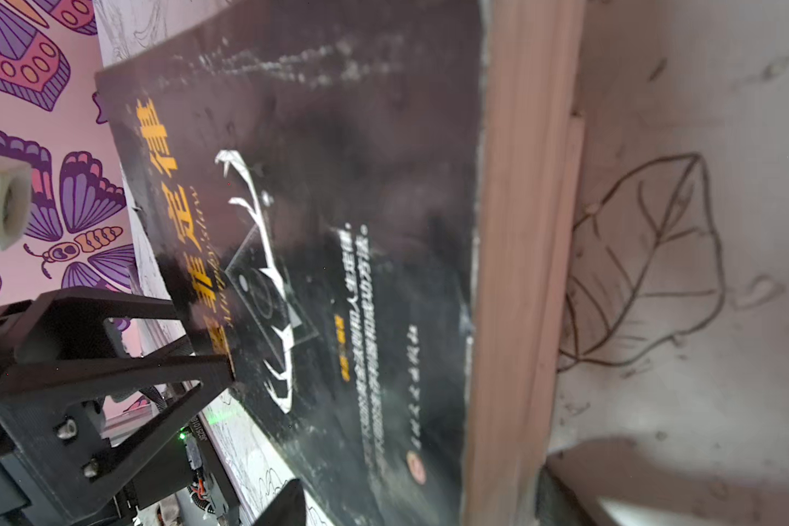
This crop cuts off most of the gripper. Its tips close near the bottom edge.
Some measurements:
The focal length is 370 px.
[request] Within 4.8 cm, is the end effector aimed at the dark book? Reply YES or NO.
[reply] NO.
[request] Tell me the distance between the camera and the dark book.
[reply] About 6.7 cm.
